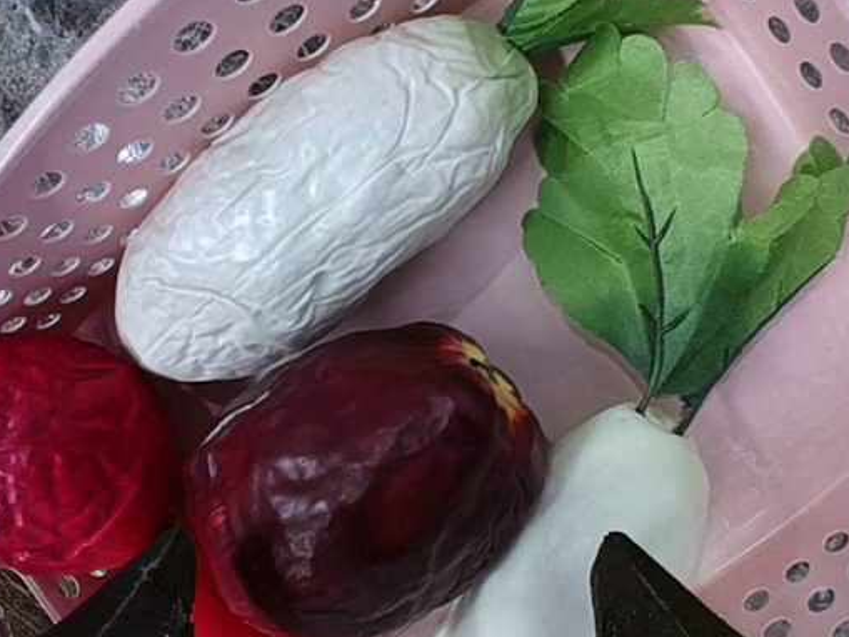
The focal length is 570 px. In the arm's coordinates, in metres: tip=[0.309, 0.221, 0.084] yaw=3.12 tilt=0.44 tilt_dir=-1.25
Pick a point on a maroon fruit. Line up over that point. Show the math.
Maroon fruit: pixel (367, 477)
Spot straight below the gripper: (400, 551)
Gap right in the picture ≈ -0.006 m
Gap up in the picture ≈ 0.015 m
Picture right, in the arm's axes = (cos(yaw), sin(yaw)) = (cos(3.12), sin(3.12)) = (-1.000, 0.022)
Picture up, in the arm's axes = (-sin(yaw), cos(yaw)) = (-0.022, -1.000)
Move = gap right × picture right + gap up × picture up = -0.006 × (-1.000, 0.022) + 0.015 × (-0.022, -1.000) = (0.006, -0.015) m
Goal = tip + move = (0.309, 0.221) + (0.006, -0.015) = (0.315, 0.206) m
Length of the move = √(0.006² + (-0.015)²) = 0.016 m
Lined up before moving (within 0.02 m)? 0.016 < 0.02, so yes
